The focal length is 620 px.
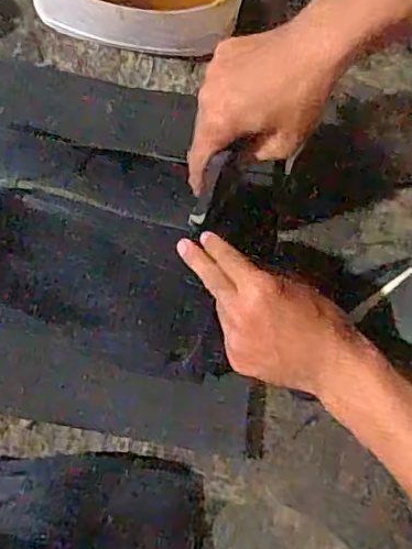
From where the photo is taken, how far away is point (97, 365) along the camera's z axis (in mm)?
539

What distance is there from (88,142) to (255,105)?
0.667 ft

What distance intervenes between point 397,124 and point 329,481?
324mm

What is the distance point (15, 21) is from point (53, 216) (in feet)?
0.743

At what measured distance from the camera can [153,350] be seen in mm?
542

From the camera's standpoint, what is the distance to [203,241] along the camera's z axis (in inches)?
19.87

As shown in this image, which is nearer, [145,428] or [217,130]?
[217,130]

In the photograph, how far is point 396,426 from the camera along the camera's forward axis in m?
0.403

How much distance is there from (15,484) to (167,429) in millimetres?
133

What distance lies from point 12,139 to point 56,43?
0.122m

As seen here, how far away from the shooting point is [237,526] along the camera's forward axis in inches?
21.54

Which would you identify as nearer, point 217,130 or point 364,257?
point 217,130

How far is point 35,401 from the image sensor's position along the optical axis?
0.534 m

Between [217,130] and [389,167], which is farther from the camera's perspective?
[389,167]

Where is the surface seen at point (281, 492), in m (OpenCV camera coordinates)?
(0.060, 0.177, 0.551)

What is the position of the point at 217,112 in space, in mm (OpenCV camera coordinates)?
(7, -114, 419)

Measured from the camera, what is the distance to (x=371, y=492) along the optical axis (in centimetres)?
54.9

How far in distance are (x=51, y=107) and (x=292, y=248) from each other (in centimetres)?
25.7

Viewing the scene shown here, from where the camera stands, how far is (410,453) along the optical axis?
1.291 ft

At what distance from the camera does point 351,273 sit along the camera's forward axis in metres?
0.551

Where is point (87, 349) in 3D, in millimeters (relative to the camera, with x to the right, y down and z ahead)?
(-103, 62, 536)
